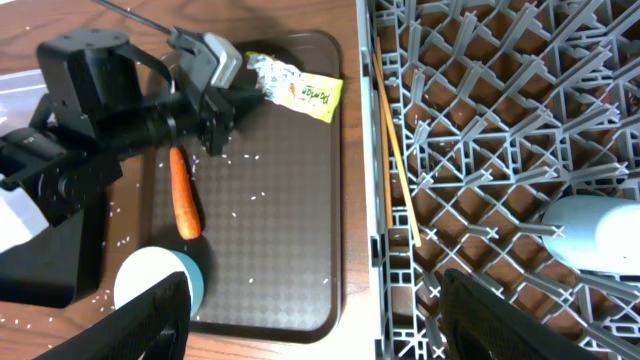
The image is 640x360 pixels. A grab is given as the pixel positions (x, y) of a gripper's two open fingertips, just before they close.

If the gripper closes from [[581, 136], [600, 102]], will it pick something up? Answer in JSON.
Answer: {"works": true}

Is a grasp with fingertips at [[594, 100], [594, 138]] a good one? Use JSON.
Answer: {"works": true}

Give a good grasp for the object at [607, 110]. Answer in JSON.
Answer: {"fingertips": [[583, 103], [605, 132]]}

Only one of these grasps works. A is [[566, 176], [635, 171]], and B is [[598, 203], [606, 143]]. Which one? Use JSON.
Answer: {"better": "A", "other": "blocked"}

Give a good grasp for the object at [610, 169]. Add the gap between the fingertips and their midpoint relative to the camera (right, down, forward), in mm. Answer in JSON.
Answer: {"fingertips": [[594, 155], [607, 188]], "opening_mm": 33, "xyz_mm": [266, -6, 301]}

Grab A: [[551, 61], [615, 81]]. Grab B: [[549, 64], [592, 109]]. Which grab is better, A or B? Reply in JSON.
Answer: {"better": "A", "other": "slips"}

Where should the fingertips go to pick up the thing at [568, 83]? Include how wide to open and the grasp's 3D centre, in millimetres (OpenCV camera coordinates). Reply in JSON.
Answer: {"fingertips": [[567, 58], [596, 81]], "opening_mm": 35, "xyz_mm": [261, -107, 317]}

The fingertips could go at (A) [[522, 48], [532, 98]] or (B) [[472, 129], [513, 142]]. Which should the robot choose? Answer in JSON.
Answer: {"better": "A", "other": "misses"}

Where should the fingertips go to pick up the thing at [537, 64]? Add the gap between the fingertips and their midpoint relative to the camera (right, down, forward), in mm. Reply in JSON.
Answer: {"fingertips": [[509, 74], [538, 82]], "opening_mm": 28, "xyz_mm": [209, -101, 325]}

